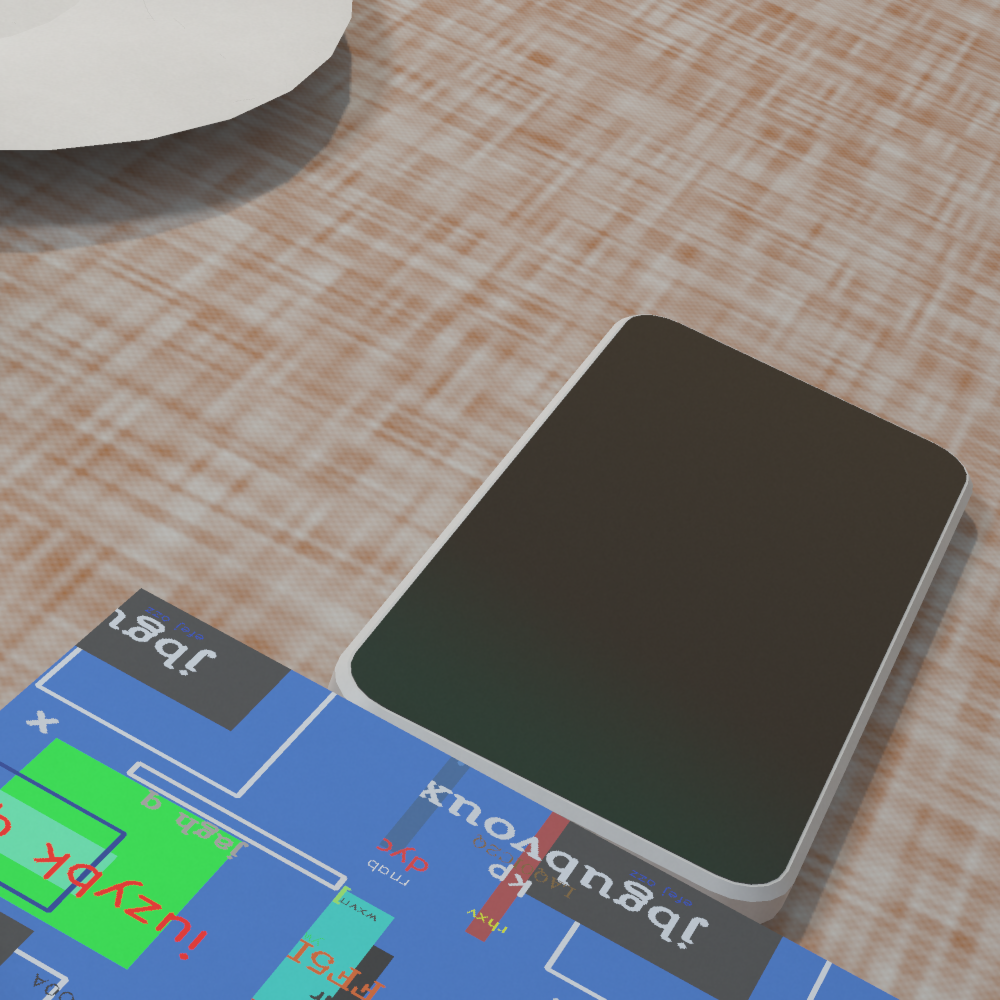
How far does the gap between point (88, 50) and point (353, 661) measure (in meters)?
0.19

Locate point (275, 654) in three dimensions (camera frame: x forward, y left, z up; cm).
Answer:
(40.6, 3.4, -2.4)

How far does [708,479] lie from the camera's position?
0.47 m

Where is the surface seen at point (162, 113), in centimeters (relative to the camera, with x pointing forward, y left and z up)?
(51.0, 6.5, 7.4)

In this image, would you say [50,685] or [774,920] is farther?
[774,920]

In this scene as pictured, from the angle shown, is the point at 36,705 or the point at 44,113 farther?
the point at 44,113

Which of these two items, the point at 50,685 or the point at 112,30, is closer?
the point at 50,685

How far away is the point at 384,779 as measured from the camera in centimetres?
33.8

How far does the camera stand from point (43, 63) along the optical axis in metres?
0.52

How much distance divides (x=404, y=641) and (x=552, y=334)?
126mm

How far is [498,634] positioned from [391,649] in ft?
0.07

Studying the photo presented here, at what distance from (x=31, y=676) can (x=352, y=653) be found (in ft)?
0.16

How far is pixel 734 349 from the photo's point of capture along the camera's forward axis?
51.6 cm

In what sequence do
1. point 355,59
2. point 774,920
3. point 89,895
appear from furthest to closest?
1. point 355,59
2. point 774,920
3. point 89,895

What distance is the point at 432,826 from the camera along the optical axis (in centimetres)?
33.4

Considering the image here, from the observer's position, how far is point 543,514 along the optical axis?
0.45 m

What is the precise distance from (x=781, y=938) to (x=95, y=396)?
170 mm

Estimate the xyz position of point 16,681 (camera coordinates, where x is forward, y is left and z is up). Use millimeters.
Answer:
(382, 70, -26)

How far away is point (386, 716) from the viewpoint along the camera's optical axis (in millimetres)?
390

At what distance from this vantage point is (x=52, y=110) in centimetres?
50.0

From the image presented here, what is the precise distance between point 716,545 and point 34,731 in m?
0.16

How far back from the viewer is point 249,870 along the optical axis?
31.7cm

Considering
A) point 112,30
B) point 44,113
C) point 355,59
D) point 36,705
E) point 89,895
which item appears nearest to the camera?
point 89,895
